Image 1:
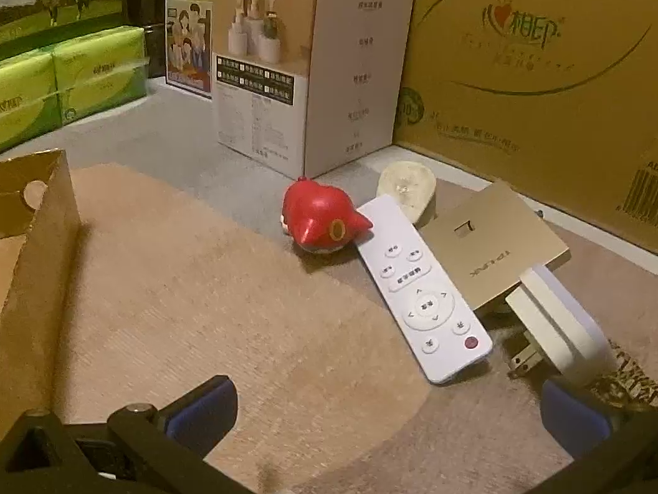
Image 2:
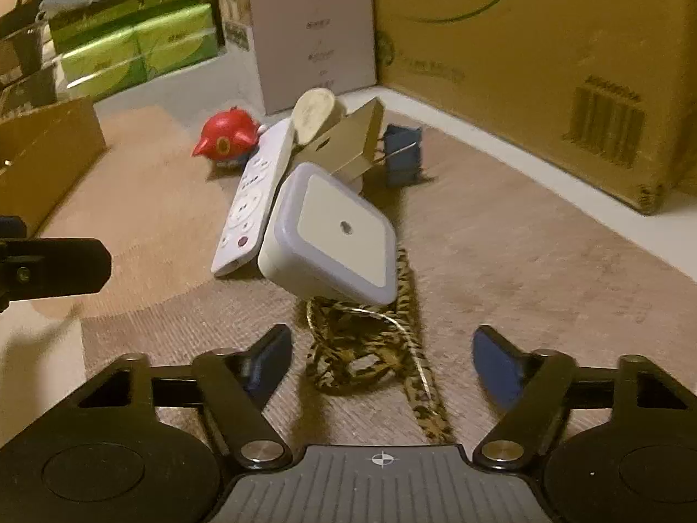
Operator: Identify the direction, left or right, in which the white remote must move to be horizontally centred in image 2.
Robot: right
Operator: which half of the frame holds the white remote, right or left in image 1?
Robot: right
